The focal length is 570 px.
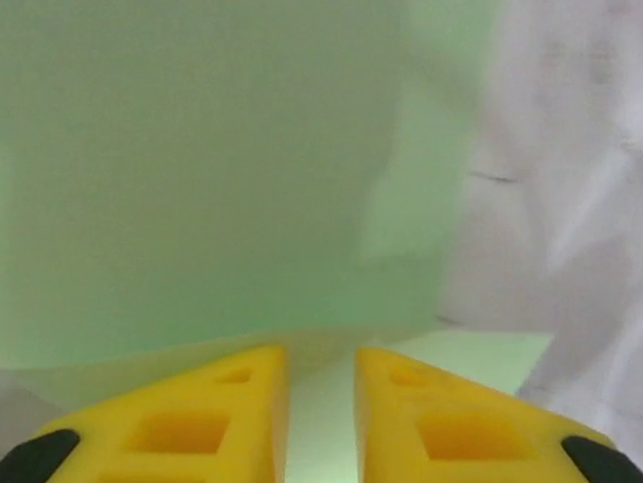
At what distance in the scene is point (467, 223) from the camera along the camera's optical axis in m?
0.136

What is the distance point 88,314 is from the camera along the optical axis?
8.5 cm

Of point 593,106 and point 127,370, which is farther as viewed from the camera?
point 593,106

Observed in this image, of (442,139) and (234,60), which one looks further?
(442,139)

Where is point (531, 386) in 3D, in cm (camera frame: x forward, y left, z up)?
(18.6, -6.7, -4.6)

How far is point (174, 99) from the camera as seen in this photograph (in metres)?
0.082

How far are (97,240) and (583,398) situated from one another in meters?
0.195

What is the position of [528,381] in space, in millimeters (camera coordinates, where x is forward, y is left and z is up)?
(183, -65, -44)

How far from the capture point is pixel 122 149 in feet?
0.263

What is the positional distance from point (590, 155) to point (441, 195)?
0.064 m

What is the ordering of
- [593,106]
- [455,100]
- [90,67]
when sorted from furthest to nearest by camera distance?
[593,106], [455,100], [90,67]

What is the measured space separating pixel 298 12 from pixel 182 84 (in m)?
0.023

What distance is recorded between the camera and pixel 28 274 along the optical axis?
0.256 ft

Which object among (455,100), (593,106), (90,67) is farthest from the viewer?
(593,106)

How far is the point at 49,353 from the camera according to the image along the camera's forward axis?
0.275ft

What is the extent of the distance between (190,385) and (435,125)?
0.242ft

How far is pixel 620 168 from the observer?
177mm

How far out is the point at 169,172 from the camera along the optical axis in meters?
0.086

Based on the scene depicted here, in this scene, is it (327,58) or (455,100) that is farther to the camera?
(455,100)

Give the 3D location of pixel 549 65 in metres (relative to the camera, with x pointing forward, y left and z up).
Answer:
(0.137, -0.056, 0.043)

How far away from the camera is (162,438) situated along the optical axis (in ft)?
0.238

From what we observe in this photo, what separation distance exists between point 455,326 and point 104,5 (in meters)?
0.111

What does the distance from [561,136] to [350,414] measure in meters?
0.091
